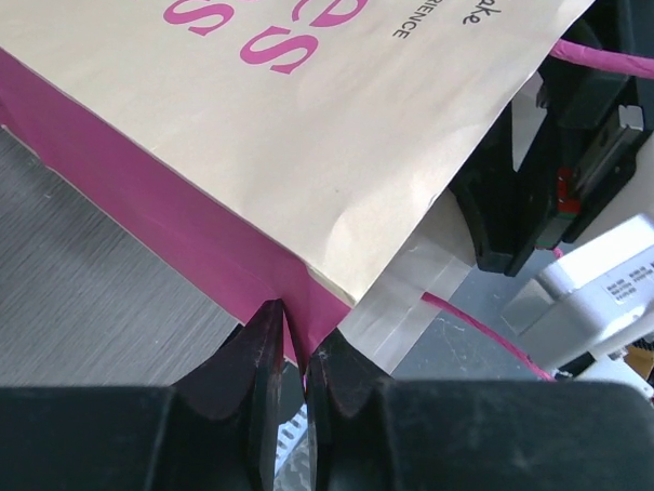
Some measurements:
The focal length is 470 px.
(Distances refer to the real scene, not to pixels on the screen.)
1. What's the length of the vector from pixel (323, 220) to pixel (629, 178)? No need to be exact.
11 cm.
2. What's the length of the vector from pixel (172, 365) to pixel (47, 201)? No need to be exact.
15 cm.
3. What's the length of the vector from pixel (253, 70) to pixel (498, 76)? No need to be exact.
7 cm.
4. Find how much deeper pixel (629, 178) is than pixel (253, 70) in this image. No need to be exact.
2 cm.
5. Estimate the distance from the camera to pixel (172, 365). No need to be exact.
36 cm.
